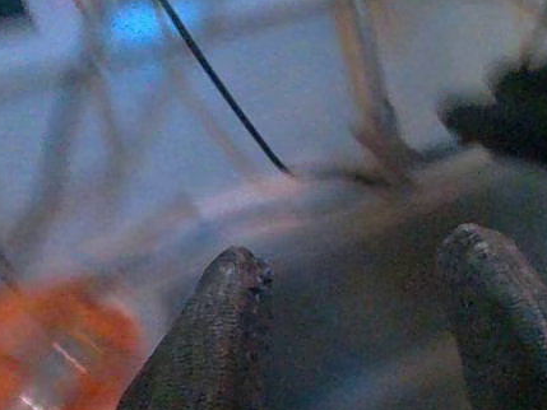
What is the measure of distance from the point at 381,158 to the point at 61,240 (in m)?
0.32

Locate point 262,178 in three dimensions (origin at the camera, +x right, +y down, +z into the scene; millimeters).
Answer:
(-11, -25, 522)

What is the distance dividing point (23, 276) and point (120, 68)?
200 mm

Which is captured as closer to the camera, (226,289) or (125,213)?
(226,289)

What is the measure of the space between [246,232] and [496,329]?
0.45 meters

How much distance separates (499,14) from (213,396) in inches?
23.56

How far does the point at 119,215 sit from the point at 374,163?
0.849 feet

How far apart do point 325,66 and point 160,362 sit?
47.5 centimetres

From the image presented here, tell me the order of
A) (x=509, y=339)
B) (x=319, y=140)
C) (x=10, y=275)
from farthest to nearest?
1. (x=319, y=140)
2. (x=10, y=275)
3. (x=509, y=339)

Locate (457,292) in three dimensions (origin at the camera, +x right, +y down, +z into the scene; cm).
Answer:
(3.3, 1.6, 9.0)

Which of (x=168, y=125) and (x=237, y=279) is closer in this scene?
(x=237, y=279)

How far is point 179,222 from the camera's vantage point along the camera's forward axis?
509 millimetres

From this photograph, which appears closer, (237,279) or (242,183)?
(237,279)

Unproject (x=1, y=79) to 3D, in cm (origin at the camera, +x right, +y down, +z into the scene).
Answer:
(-21.5, -9.9, 43.1)

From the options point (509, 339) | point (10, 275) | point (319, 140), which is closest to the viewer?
point (509, 339)

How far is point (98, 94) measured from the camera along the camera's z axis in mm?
456

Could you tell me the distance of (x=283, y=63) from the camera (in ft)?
1.64

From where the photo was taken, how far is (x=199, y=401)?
0.06m

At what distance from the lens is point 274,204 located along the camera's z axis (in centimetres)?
52.2

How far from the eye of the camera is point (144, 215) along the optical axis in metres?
0.50

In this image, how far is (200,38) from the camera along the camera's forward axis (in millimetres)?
469

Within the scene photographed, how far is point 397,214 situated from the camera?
474 millimetres

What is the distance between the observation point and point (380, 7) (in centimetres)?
51.7
